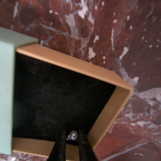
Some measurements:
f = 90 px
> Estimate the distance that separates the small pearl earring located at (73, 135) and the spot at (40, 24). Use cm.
Roughly 9.9 cm in a straight line.
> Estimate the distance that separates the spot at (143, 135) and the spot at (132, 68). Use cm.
Roughly 9.6 cm in a straight line.
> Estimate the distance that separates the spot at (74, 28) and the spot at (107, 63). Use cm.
Roughly 4.0 cm in a straight line.
